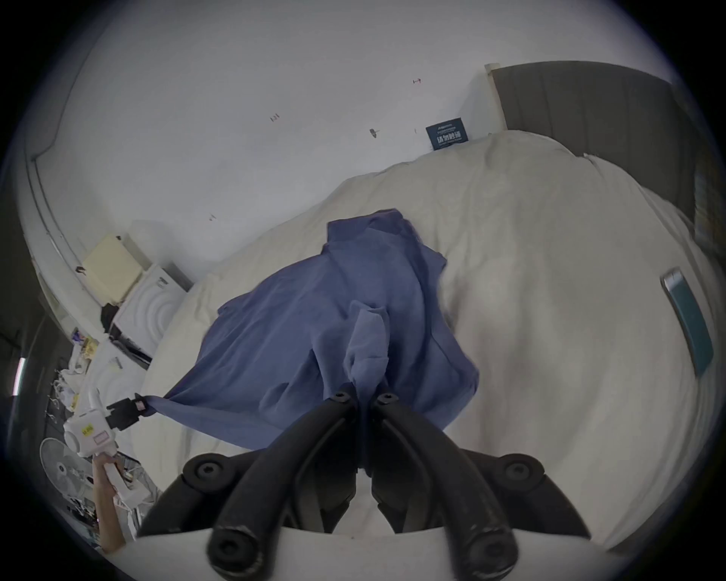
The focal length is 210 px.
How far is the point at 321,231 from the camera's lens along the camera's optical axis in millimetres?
624

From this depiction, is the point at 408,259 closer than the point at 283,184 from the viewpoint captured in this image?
Yes

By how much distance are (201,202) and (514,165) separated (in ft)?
4.661

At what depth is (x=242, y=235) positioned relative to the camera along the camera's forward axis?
1.098m

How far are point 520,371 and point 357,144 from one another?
3.201ft

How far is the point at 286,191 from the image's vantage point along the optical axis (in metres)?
0.945

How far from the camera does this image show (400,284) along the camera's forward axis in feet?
0.913

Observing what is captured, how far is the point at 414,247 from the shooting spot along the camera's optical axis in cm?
32.9

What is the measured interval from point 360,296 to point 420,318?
3.83 inches

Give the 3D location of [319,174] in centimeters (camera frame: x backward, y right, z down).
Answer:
(-89.3, -20.0, -53.7)

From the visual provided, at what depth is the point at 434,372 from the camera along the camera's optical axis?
0.193 metres

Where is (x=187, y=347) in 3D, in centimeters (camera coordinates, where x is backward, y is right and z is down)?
(-57.6, -61.9, 20.0)

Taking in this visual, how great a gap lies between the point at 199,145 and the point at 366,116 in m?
0.840

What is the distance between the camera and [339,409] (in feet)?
0.260

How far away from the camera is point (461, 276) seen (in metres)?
0.282

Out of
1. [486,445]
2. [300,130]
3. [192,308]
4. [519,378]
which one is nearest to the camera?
[486,445]

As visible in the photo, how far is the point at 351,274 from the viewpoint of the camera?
342 mm

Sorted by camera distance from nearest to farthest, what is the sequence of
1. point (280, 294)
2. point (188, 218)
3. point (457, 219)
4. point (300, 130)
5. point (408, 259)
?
1. point (408, 259)
2. point (457, 219)
3. point (280, 294)
4. point (300, 130)
5. point (188, 218)

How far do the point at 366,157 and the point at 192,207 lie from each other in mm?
1034

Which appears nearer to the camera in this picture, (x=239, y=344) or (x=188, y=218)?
(x=239, y=344)

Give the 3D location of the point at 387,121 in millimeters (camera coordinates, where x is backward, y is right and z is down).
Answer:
(-728, 106, -716)

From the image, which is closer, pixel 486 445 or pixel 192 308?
pixel 486 445

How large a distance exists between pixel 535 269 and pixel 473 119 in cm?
90.7
